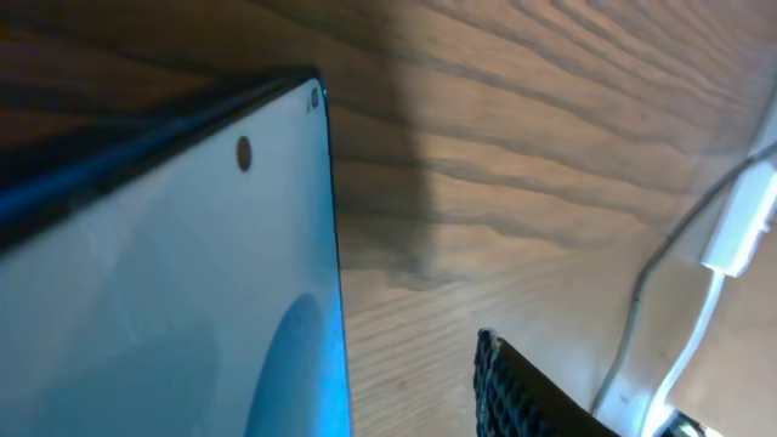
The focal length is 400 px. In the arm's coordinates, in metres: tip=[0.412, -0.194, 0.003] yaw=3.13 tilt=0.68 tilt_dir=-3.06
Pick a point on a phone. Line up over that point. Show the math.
Phone: at (171, 291)
Going straight down, the gripper lands at: (352, 326)
Gap right in the image ≈ -0.040 m
Gap up in the image ≈ 0.032 m
Image right, in the arm's axes = (cos(yaw), sin(yaw)) = (cos(3.13), sin(3.13)) = (-1.000, 0.012)
Image up, in the arm's axes = (-sin(yaw), cos(yaw)) = (-0.012, -1.000)
Move = gap right × image right + gap up × image up = -0.040 × (-1.000, 0.012) + 0.032 × (-0.012, -1.000) = (0.040, -0.032) m
New position = tip + move = (0.412, -0.194) + (0.040, -0.032) = (0.452, -0.226) m
Length of the move = √(0.040² + (-0.032)²) = 0.051 m
Lined up before moving (within 0.02 m)? 0.051 ≥ 0.02, so no
